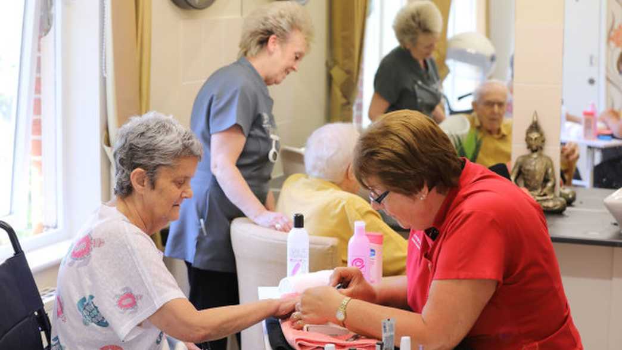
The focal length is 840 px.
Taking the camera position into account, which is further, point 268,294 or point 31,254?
point 31,254

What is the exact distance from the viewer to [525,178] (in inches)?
138

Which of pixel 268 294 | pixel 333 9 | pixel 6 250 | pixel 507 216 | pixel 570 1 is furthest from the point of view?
pixel 333 9

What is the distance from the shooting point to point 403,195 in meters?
1.87

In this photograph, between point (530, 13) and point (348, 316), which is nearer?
point (348, 316)

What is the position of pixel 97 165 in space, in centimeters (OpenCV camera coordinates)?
(-81, -4, 321)

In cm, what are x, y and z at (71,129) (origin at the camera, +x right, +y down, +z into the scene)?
(-92, -17, 323)

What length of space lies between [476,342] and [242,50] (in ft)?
5.53

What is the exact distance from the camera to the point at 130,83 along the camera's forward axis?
318cm

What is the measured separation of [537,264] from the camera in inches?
71.9

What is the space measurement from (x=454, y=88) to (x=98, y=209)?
7.20 ft

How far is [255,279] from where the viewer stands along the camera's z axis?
9.37 feet

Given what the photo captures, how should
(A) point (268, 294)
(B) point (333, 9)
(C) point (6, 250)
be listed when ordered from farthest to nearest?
(B) point (333, 9), (C) point (6, 250), (A) point (268, 294)

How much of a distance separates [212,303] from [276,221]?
485mm

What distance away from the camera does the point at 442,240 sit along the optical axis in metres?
1.86

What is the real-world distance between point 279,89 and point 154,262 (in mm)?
2440

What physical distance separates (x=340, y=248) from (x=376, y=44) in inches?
59.6

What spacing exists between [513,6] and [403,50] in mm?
605

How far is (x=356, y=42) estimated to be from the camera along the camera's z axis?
13.8 ft

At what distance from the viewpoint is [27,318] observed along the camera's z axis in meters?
2.03

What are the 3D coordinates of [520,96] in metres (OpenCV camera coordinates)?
(0.87, -0.33, 3.51)

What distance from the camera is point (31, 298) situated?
2.06 metres

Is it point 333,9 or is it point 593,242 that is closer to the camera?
point 593,242
